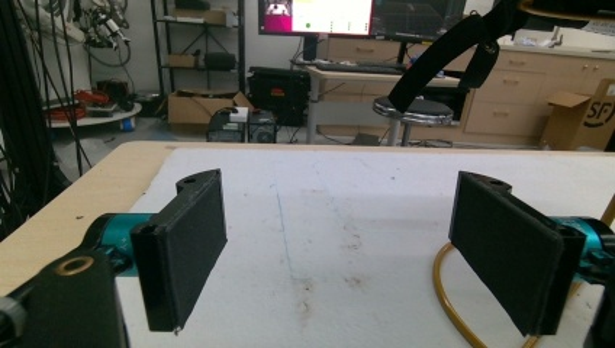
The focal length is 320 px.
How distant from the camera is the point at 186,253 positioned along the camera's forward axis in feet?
0.243

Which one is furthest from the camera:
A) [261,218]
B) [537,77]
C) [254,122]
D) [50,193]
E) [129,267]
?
[537,77]

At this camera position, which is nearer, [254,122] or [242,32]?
[254,122]

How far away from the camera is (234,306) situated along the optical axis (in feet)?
0.666

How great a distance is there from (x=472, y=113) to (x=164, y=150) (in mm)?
2949

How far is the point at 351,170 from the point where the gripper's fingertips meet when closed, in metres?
0.299

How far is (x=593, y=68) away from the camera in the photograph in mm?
2650

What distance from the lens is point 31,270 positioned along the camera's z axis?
242 millimetres

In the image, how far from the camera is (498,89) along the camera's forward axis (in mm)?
2741

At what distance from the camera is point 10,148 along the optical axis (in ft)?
3.164

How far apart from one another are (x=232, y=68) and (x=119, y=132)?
1.131 metres

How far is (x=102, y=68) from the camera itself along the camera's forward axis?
9.305ft

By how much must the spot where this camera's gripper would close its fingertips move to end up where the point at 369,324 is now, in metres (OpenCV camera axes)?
(0.029, 0.086, 0.083)

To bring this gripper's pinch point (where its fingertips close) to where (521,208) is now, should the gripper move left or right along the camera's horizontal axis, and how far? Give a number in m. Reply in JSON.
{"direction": "right", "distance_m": 0.043}

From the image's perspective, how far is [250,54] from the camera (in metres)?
3.057

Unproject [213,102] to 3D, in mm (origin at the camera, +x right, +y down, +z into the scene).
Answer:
(-734, -563, 2461)

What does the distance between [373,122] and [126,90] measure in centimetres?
223.3

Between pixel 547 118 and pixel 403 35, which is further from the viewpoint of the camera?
pixel 547 118

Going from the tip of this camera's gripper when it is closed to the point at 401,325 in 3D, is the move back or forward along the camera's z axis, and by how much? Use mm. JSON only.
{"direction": "forward", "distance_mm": 83}

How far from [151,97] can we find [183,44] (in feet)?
2.090

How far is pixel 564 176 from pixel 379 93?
7.788 ft

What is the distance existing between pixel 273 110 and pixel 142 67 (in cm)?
129.7

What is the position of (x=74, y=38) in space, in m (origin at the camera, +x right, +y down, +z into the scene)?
(-1.609, -0.938, 2.155)

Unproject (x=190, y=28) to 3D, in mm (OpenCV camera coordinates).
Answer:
(-1123, -1401, 3006)

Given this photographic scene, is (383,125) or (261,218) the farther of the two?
(383,125)

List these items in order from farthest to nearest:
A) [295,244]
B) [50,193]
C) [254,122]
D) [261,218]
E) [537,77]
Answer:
[537,77] > [254,122] > [50,193] > [261,218] > [295,244]

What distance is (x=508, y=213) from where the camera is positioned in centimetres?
7.9
